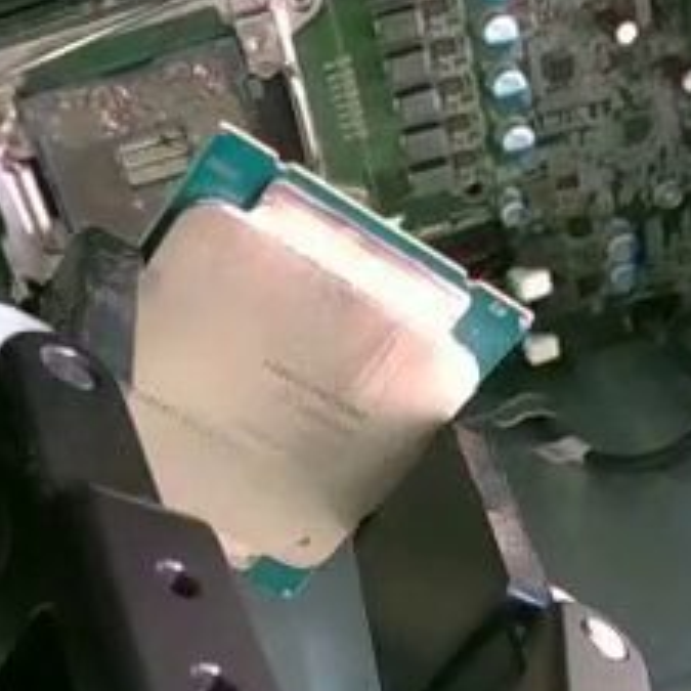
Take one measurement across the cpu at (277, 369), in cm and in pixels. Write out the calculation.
Real size: about 4.2 cm
Opposite edges: (136, 280), (416, 457)
Size in the image = sqrt((416 - 136)^2 + (457 - 280)^2) = 331 px
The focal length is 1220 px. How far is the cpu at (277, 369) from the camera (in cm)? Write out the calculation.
Depth = focal length * real size / size in the image = 1220 * 4.2 / 331 = 15.5 cm
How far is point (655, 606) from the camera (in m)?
0.266
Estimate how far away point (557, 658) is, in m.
0.114
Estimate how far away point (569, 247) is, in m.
0.334
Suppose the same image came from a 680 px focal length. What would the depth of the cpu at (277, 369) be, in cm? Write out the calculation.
Depth = focal length * real size / size in the image = 680 * 4.2 / 331 = 8.6 cm
